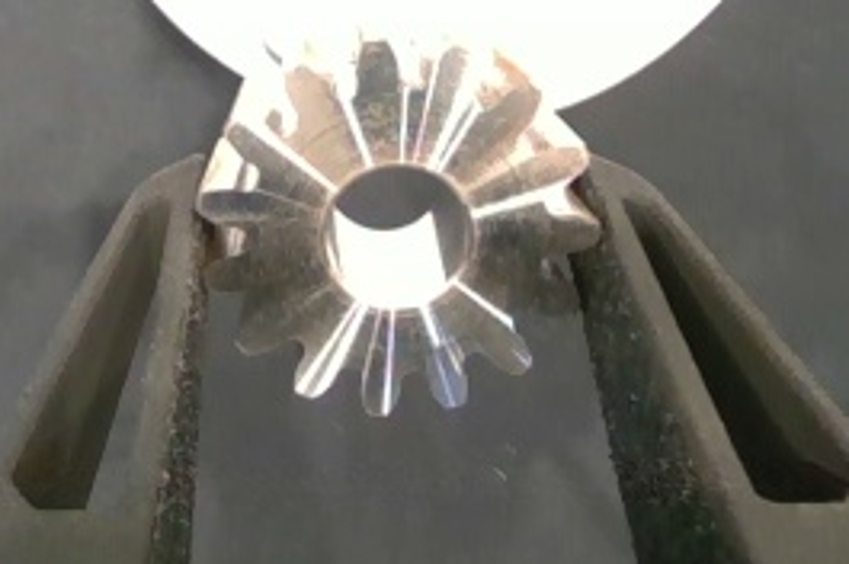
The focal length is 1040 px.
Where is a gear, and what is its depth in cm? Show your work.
Location: (373, 120)
Opposite edges: (224, 247), (573, 201)
Size in the image = sqrt((573 - 224)^2 + (247 - 201)^2) = 352 px
True size: about 3.7 cm
Depth = focal length * true size / size in the image = 1040 * 3.7 / 352 = 10.9 cm
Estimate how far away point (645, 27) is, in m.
0.197
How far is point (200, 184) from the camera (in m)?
0.111
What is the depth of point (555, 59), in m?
0.199
